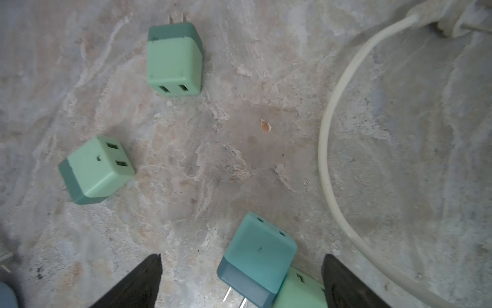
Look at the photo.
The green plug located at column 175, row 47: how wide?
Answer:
4.5cm
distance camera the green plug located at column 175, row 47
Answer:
13.9cm
